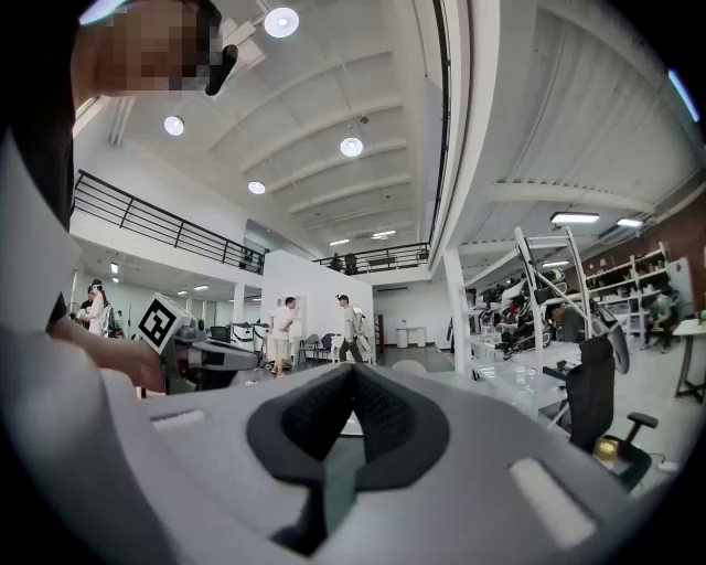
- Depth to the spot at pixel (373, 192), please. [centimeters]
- 634.8 cm
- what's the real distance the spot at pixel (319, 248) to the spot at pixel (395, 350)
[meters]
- 6.490 m
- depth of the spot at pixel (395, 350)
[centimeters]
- 560.3 cm
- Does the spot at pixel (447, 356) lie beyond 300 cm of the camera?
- yes
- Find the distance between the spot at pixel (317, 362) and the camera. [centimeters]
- 440.3 cm
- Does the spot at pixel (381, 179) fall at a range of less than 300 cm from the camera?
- no
